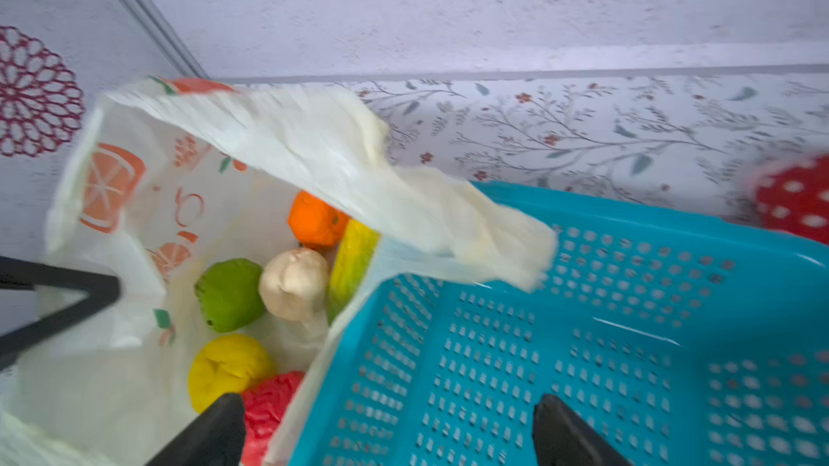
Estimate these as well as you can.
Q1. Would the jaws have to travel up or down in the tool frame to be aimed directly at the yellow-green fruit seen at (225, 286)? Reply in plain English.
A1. For pointing at the yellow-green fruit seen at (225, 286), the required vertical shift in the end effector's frame is down.

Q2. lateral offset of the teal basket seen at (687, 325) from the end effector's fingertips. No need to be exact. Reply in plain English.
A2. 0.22 meters right to line up with the teal basket.

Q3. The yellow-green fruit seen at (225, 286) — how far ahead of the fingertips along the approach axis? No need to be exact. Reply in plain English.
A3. About 0.21 meters, forward only.

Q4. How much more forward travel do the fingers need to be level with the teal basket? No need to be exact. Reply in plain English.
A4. Still 0.12 meters.

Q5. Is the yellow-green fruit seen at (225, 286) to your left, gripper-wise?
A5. yep

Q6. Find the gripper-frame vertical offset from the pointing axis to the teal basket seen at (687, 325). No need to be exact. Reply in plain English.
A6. In the tool frame, the vertical correction needed to align with the teal basket seen at (687, 325) is 0.08 meters down.

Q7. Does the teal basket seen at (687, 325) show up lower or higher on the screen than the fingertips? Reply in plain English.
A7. In the image, the teal basket seen at (687, 325) appears higher than the fingertips.

